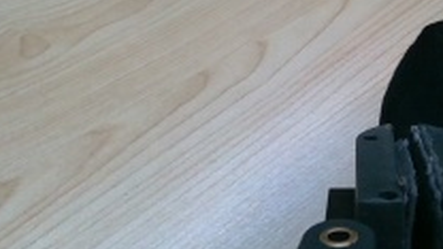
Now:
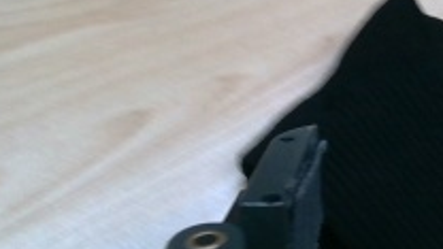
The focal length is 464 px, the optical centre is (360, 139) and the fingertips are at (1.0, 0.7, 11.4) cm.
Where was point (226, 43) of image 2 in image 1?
[95, 95]
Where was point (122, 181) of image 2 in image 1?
out of view
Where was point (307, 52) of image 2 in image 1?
[183, 90]
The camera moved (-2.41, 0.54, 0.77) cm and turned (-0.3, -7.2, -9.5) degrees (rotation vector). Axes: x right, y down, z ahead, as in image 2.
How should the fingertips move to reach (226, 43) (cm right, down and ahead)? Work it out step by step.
Match in image 1: (95, 95)
Lens distortion: small
Without the rotation = (95, 95) rotated by (0.3, 7.2, 9.5) degrees = (177, 59)
Disparity in x = 177 - 226 = -49 px
Pixels from centre = 177 - 360 = -183 px
Depth = (focal length * move right - pixels from centre * move ahead) / disparity = (464 * (-2.41) - (-183) * 0.77) / (-49) = (-1118.24 - (-140.91)) / (-49) = -977.33 / (-49) = 19.9 cm
Right of the camera = (x - centre x) * depth / focal length = (226 - 360) * 19.9 / 464 = -5.7 cm
Down from the camera = (y - centre y) * depth / focal length = (43 - 139) * 19.9 / 464 = -4.1 cm
From the fingertips = (right, down, depth) - fingertips = (-5.7, -4.1, 19.9) - (1.0, 0.7, 11.4) = (-6.7, -4.8, 8.5) cm
Would closing now pinch that exact spot? no
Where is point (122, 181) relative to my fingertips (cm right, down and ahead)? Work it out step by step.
Match in image 1: out of view, so can't triangulate
Depth: about 15.3 cm
Right of the camera = (x - centre x) * depth / focal length = (122 - 360) * 15.3 / 464 = -7.8 cm
Down from the camera = (y - centre y) * depth / focal length = (181 - 139) * 15.3 / 464 = 1.4 cm
From the fingertips = (right, down, depth) - fingertips = (-7.8, 1.4, 15.3) - (1.0, 0.7, 11.4) = (-8.8, 0.7, 3.9) cm
Would closing now pinch that exact spot? no
